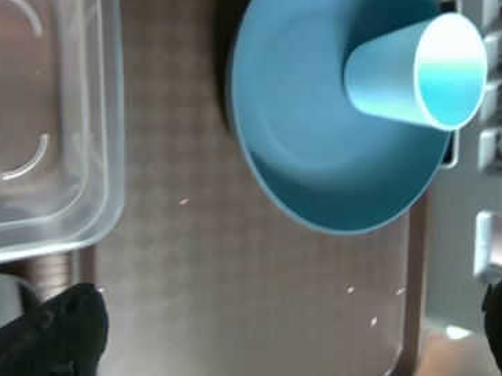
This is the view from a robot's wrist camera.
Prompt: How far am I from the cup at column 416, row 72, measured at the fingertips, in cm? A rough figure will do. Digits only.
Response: 22

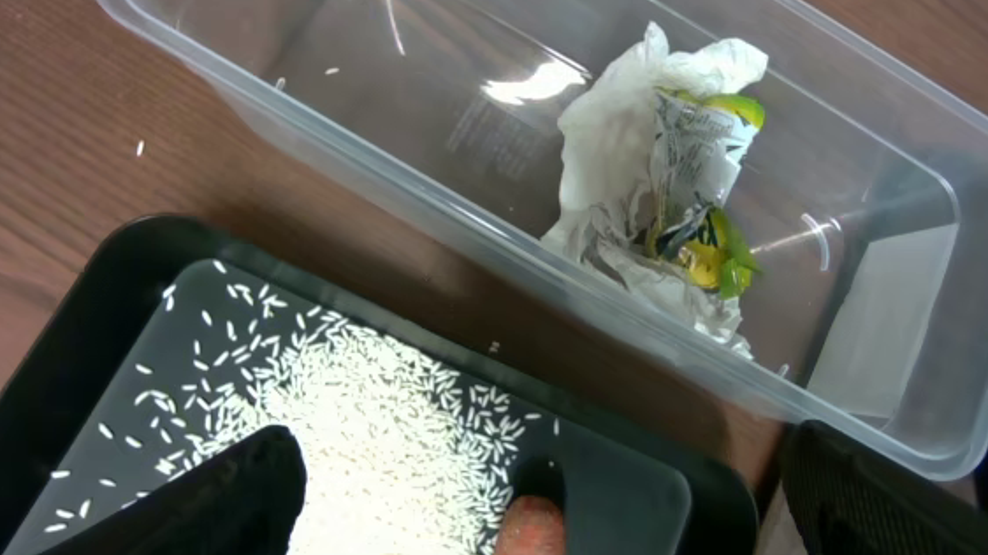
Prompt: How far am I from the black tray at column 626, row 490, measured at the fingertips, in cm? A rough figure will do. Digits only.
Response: 18

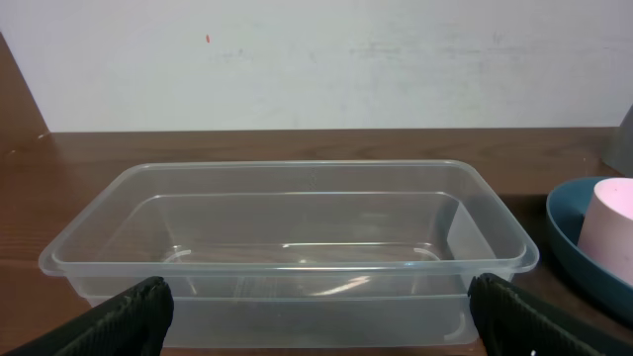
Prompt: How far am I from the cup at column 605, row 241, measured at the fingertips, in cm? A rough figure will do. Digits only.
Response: 28

